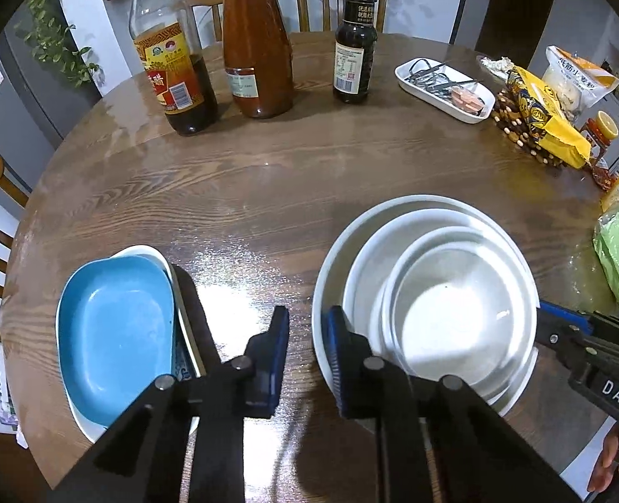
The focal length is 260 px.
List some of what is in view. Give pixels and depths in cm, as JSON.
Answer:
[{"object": "wooden table", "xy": [270, 194], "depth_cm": 21.3}, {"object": "white plate", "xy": [334, 252], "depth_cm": 12.5}]

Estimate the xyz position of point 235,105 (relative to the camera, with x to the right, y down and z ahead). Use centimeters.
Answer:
(-9.4, -18.3, 27.5)

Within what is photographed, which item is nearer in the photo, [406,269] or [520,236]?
[406,269]

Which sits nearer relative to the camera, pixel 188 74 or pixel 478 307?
pixel 478 307

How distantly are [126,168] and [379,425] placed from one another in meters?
0.341

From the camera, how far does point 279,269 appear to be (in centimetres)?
18.5

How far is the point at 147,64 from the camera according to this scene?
0.159m

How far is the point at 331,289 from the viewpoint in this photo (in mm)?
121

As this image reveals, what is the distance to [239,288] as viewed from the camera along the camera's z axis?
0.589 feet

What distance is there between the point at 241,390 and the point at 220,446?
2.5 cm

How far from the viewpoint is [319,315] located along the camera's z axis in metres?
0.114

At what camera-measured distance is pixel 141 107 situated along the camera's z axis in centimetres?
30.5

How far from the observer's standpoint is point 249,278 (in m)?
0.183

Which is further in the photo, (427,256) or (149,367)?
(149,367)

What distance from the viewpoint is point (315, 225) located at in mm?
199

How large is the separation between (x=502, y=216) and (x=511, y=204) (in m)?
0.029

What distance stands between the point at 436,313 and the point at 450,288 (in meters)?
0.017

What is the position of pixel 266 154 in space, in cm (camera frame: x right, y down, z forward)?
(-4.3, -9.5, 23.4)
